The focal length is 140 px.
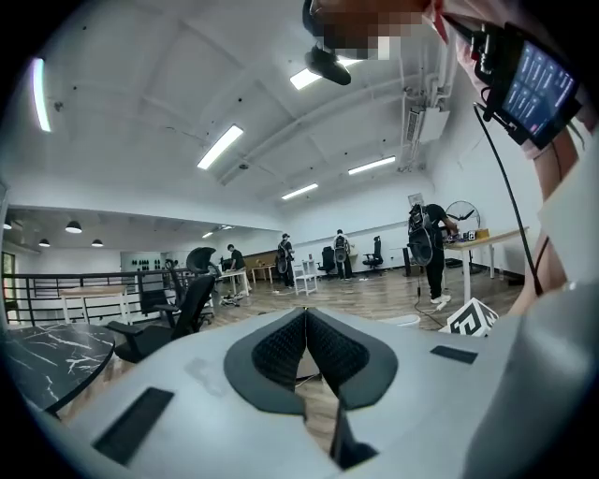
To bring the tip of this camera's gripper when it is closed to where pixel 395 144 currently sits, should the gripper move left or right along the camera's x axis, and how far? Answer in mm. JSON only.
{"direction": "right", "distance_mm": 2398}

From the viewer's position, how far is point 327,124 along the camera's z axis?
97.00 inches

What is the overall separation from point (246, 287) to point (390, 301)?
3544 millimetres

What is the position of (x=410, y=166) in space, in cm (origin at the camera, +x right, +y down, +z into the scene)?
(335.1, -227.0, 349.1)

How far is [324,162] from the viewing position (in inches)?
144.52

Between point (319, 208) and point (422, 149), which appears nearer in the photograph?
point (422, 149)

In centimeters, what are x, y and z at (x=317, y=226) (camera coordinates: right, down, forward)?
(56.7, -48.3, 524.4)

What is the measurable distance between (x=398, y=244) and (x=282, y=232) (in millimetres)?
4347

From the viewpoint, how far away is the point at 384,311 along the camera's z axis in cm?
164.0

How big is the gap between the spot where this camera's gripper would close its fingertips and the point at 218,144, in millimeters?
2604

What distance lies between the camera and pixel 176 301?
1.70 meters

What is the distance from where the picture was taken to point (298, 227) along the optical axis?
5.64 m

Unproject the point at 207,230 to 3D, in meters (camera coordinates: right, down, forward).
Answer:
(-3.507, -0.338, 4.642)

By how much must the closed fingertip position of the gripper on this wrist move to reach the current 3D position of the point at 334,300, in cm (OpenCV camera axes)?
(58.9, 108.8, 237.9)

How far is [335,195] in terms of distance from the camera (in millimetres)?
4883

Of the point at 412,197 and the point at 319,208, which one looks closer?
the point at 412,197

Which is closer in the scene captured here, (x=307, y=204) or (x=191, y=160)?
(x=191, y=160)

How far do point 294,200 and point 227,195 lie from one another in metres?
2.56

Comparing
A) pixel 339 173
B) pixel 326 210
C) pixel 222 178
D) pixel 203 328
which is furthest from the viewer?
pixel 326 210

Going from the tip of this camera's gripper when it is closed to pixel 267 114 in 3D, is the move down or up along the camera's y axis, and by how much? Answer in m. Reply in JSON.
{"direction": "up", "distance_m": 2.433}

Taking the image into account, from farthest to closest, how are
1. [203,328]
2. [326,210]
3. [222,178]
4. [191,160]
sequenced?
[326,210] → [222,178] → [191,160] → [203,328]

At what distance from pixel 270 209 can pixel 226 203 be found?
77.27 inches

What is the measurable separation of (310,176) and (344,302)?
363.9 cm

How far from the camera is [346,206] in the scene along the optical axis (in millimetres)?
4691

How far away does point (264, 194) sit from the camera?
4.87 meters

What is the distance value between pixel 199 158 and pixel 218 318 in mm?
3563

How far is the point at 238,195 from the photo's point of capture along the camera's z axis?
4234 mm
